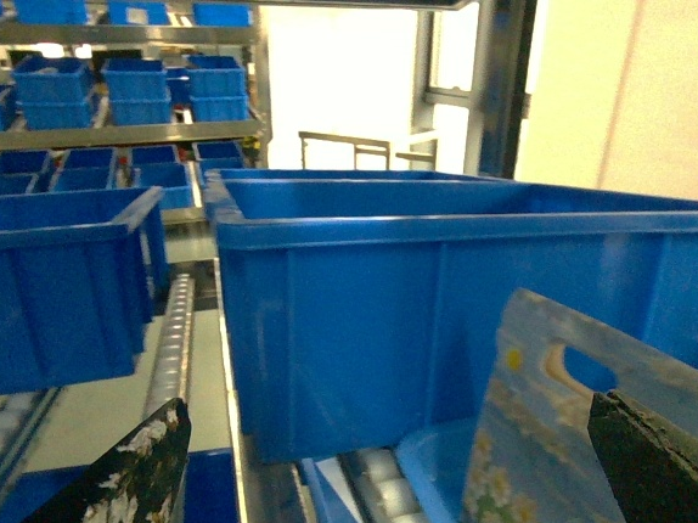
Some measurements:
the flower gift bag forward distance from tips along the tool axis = 7.2 centimetres
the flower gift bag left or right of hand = Right
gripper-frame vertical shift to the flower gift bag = Down by 14.0 centimetres
